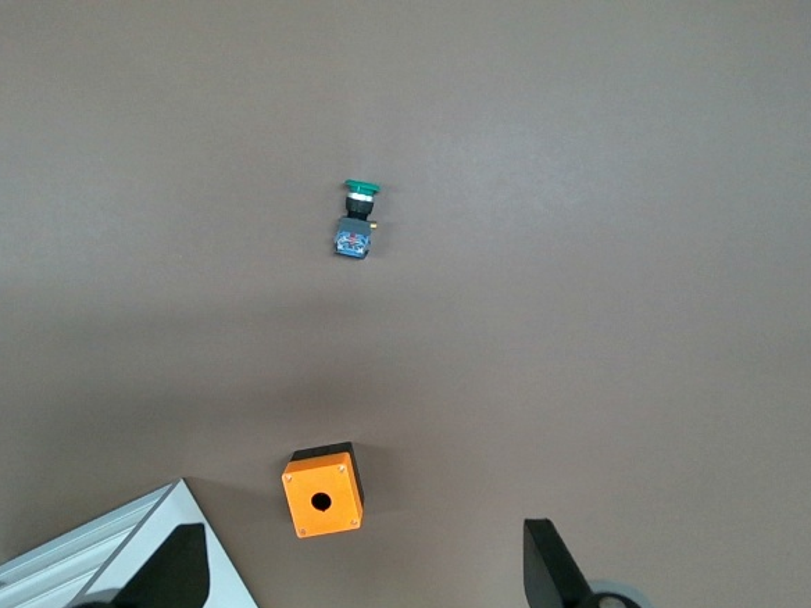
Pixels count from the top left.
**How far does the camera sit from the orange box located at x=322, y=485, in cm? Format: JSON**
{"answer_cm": 58.3}

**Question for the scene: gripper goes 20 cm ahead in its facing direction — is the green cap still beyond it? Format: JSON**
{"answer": true}

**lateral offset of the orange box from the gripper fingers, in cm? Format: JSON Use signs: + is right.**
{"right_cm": -7.1}

